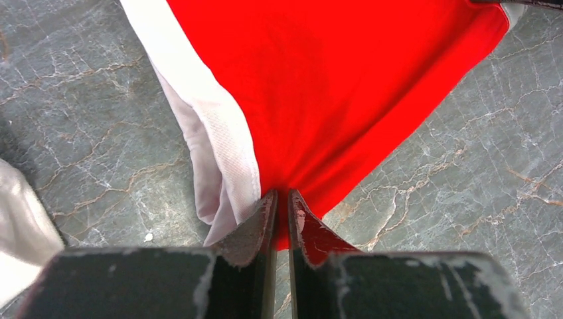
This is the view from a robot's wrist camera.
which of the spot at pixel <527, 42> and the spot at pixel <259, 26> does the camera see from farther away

spot at pixel <527, 42>

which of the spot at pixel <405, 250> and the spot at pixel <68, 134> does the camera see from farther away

spot at pixel <405, 250>

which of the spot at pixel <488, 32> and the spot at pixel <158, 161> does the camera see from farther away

spot at pixel <488, 32>

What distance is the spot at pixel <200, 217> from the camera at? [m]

0.147

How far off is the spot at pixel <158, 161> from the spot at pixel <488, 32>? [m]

0.209

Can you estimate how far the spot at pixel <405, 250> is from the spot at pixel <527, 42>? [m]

0.168

